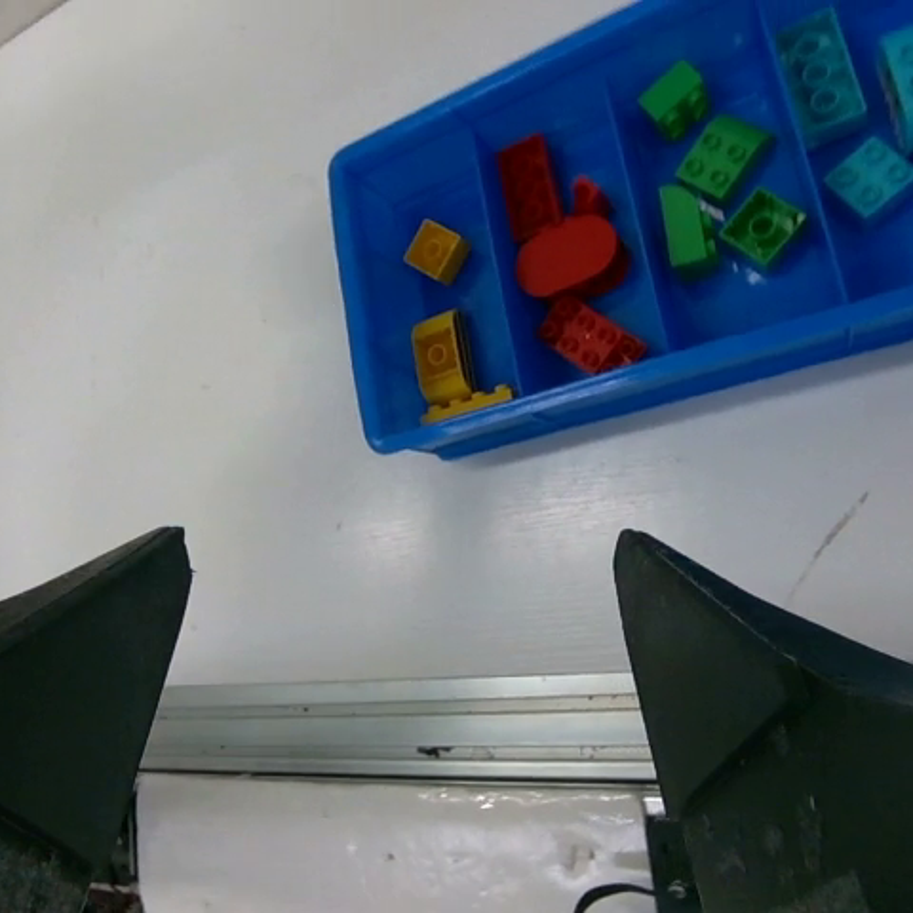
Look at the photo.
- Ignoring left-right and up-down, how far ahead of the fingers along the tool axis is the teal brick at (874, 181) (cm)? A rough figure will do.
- approx. 27cm
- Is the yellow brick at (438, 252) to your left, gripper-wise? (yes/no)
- no
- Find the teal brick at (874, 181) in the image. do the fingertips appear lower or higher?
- lower
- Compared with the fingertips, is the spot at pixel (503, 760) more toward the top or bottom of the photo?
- bottom
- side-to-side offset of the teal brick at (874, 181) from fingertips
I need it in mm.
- right by 230mm
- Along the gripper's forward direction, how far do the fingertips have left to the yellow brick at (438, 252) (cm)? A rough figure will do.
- approx. 34cm
